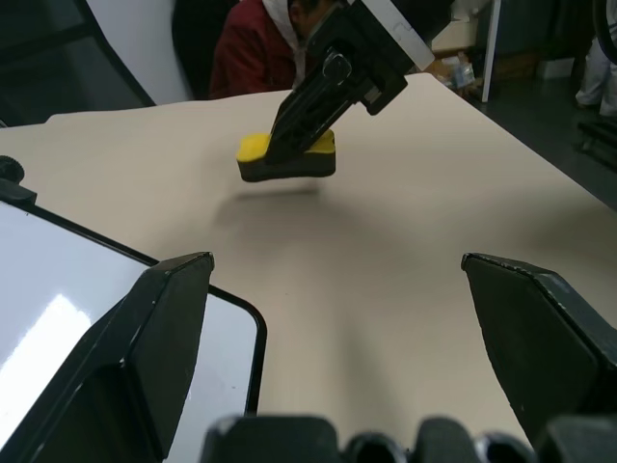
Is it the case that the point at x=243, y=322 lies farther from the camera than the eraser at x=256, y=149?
No
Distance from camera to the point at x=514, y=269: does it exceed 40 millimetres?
Yes
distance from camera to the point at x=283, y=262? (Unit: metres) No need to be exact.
0.22 metres
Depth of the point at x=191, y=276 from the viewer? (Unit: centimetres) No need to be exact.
9 centimetres
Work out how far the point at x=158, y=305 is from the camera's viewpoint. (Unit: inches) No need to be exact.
3 inches
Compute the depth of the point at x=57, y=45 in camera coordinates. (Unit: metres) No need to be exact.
0.78 metres
